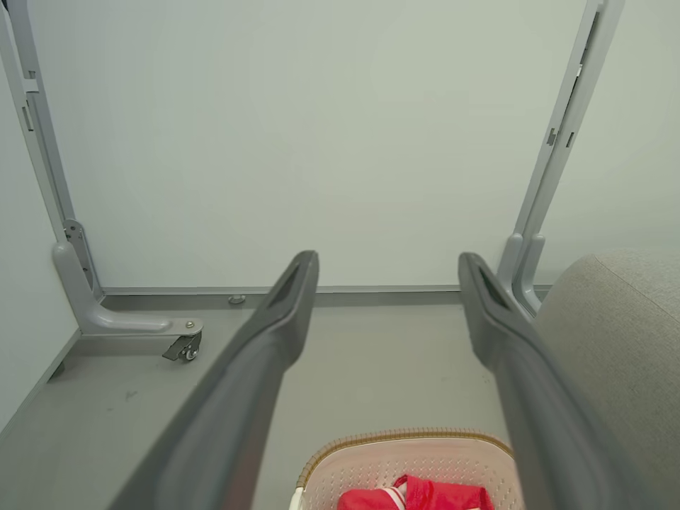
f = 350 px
So is point (399,270) further from the camera than 200 cm, would you say? True or false? Answer: false
In this picture, how far from the camera is the basket seen at (414,453)? Answer in cm. Round it. Answer: 46 cm
Point (665,395) and point (285,150): which of them is farther from the lens? Answer: point (285,150)
What's the z-distance of point (36,297) from the camera? Answer in cm. Round it. Answer: 55 cm
What's the depth to point (47,285)? Answer in cm. Round it. Answer: 57 cm
Compare point (676,439) with point (384,221): which one is closer to the camera? Answer: point (676,439)
